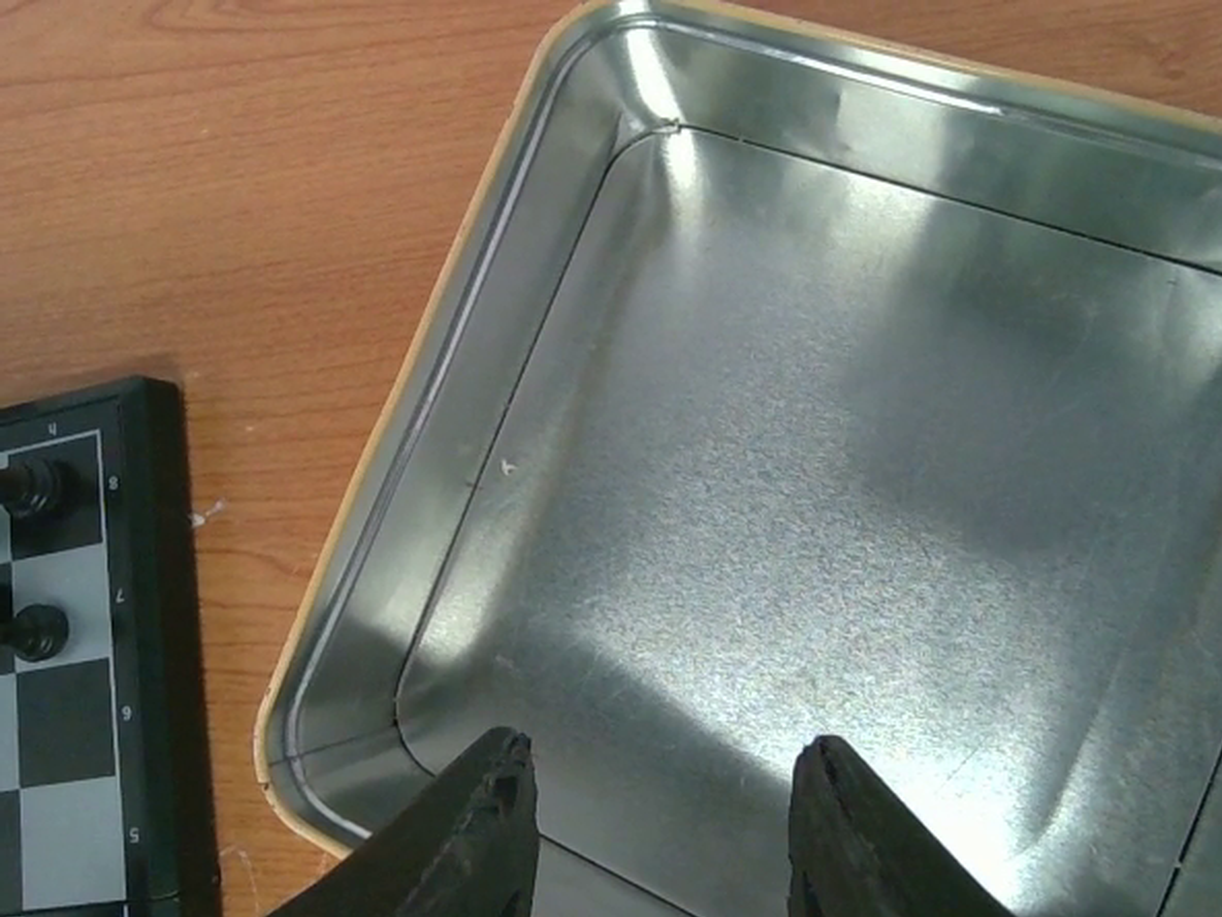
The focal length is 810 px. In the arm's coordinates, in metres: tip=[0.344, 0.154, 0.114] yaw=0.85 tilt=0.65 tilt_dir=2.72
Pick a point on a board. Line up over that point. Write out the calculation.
Board: at (108, 835)
Going straight down, the gripper lands at: (767, 684)
Gap right in the picture ≈ -0.173 m
Gap up in the picture ≈ -0.042 m
Picture right, in the arm's axes = (cos(yaw), sin(yaw)) = (cos(0.85), sin(0.85)) = (0.660, 0.751)
Picture up, in the arm's axes = (-sin(yaw), cos(yaw)) = (-0.751, 0.660)
Move = gap right × picture right + gap up × picture up = -0.173 × (0.660, 0.751) + (-0.042) × (-0.751, 0.660) = (-0.083, -0.158) m
Target = tip + move = (0.344, 0.154) + (-0.083, -0.158) = (0.261, -0.004) m
Distance to move = √((-0.083)² + (-0.158)²) = 0.178 m
Lined up already (within 0.02 m)? 0.178 ≥ 0.02, so no
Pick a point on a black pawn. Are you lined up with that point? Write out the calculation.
Black pawn: at (38, 628)
Going straight down, the gripper lands at: (767, 684)
Gap right in the picture ≈ -0.195 m
Gap up in the picture ≈ 0.013 m
Picture right, in the arm's axes = (cos(yaw), sin(yaw)) = (cos(0.85), sin(0.85)) = (0.660, 0.751)
Picture up, in the arm's axes = (-sin(yaw), cos(yaw)) = (-0.751, 0.660)
Move = gap right × picture right + gap up × picture up = -0.195 × (0.660, 0.751) + 0.013 × (-0.751, 0.660) = (-0.138, -0.138) m
Target = tip + move = (0.344, 0.154) + (-0.138, -0.138) = (0.206, 0.016) m
Distance to move = √((-0.138)² + (-0.138)²) = 0.195 m
Lined up (within 0.02 m)? 0.195 ≥ 0.02, so no
